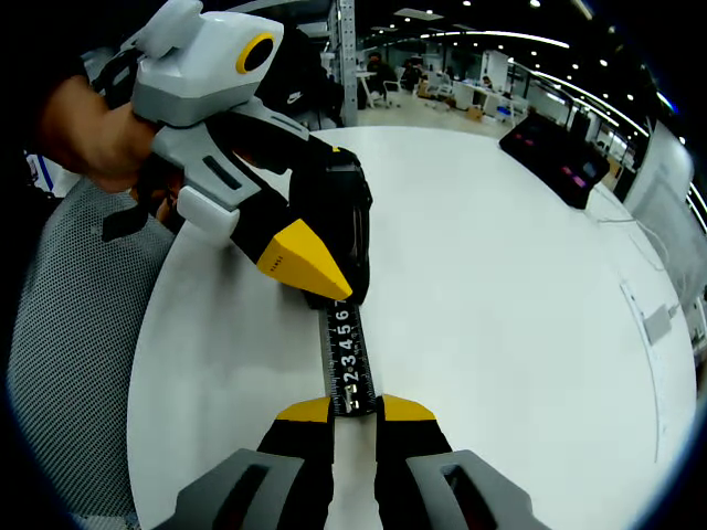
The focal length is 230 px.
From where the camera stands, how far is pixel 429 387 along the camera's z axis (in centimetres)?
12.8

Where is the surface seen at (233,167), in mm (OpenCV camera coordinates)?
(-62, -58, 97)

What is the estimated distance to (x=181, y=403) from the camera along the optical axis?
0.388 ft

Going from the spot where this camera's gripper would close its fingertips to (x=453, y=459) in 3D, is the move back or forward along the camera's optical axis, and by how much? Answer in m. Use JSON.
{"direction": "back", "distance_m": 0.079}

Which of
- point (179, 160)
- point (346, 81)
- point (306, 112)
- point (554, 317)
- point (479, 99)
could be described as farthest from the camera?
point (479, 99)

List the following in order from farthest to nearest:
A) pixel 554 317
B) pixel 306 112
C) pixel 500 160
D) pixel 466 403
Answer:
pixel 306 112 > pixel 500 160 > pixel 554 317 > pixel 466 403

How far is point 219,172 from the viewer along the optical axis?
8.9cm

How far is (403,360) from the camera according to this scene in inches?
5.49

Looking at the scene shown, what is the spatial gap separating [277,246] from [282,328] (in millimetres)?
75

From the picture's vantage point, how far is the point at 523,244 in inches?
7.62

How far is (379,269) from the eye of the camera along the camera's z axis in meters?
0.180

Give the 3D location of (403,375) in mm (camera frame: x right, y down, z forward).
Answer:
(29, 58, 134)

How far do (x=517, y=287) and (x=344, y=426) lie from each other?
0.172 m

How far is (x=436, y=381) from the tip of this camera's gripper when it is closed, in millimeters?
46

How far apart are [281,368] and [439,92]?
469.1cm

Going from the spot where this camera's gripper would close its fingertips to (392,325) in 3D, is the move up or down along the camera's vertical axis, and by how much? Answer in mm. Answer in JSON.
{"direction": "up", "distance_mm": 32}

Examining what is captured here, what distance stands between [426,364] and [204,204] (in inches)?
5.91

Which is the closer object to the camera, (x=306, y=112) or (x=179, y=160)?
(x=179, y=160)

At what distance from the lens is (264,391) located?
0.426 ft

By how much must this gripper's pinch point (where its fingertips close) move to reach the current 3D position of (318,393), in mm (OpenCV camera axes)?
(-27, 7, 4)

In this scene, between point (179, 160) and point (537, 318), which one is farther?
point (537, 318)

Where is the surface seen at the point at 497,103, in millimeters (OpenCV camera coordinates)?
(2431, -3059, 2585)

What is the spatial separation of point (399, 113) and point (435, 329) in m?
3.514

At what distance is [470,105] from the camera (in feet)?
9.143

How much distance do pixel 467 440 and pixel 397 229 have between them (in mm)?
176

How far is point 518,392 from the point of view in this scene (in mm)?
119

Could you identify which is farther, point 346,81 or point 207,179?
point 346,81
